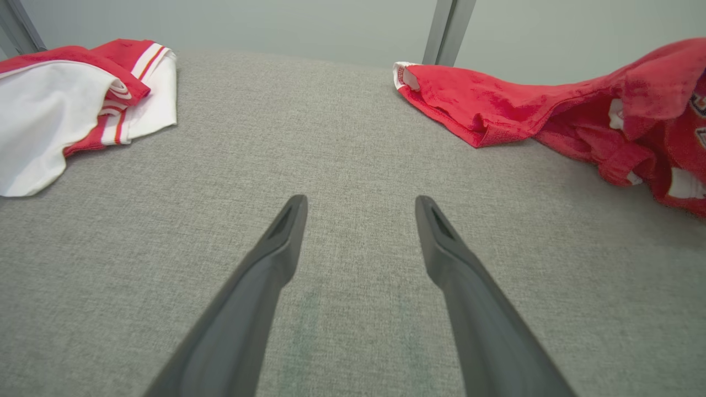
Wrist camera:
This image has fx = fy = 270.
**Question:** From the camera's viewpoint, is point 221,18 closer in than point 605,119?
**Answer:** No.

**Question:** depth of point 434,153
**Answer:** 22.5 centimetres.

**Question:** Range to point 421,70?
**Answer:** 28.4 centimetres.

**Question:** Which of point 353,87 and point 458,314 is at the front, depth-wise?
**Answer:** Point 458,314.

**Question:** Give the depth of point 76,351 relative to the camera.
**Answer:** 11.5 centimetres.

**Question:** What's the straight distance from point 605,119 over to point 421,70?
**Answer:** 17.3 centimetres.

